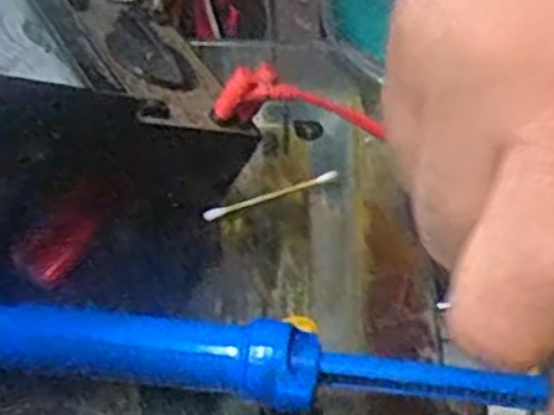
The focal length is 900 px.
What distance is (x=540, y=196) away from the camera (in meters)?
0.162

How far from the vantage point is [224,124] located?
411 millimetres

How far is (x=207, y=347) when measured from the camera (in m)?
0.356

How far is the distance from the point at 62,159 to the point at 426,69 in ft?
0.804

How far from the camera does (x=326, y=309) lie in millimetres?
408

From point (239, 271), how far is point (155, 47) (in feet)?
0.383

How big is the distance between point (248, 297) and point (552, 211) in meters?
0.269

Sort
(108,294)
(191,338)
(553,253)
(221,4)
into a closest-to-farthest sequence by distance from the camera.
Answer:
1. (553,253)
2. (191,338)
3. (108,294)
4. (221,4)

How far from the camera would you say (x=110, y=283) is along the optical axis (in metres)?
0.411

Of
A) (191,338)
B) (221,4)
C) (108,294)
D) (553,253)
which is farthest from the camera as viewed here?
(221,4)

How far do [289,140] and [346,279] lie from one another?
97mm

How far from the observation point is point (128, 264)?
0.414m

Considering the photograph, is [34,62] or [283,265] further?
[283,265]

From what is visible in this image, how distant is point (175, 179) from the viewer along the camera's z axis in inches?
16.62

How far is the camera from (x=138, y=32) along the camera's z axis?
0.441 m

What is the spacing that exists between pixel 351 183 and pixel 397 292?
0.067 meters

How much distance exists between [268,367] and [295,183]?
0.127 m

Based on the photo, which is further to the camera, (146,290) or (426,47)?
(146,290)

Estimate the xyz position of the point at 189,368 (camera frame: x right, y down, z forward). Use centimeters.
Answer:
(-3.5, 6.3, 35.4)

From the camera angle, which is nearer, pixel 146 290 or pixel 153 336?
pixel 153 336

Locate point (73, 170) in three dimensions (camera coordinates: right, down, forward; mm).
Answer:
(-89, -16, 396)

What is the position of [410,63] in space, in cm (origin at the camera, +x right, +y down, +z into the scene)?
(2.7, -2.9, 18.1)

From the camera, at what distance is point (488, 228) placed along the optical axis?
0.168m
